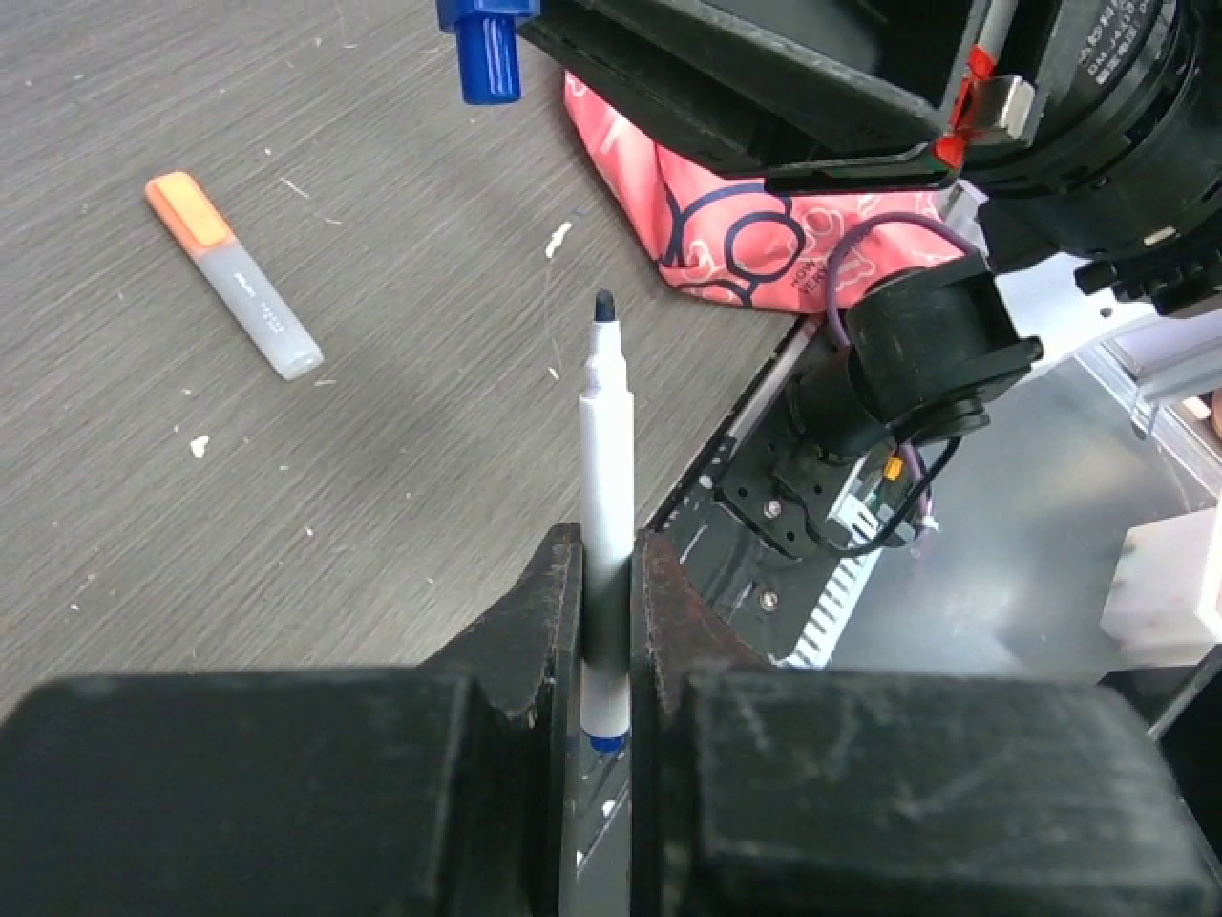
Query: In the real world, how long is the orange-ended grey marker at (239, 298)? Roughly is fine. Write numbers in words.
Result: five inches
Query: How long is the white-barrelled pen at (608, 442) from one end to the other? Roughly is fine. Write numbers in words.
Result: three inches
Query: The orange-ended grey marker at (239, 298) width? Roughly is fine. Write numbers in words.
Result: one inch
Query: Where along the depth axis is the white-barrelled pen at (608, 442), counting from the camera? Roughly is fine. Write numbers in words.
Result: five inches
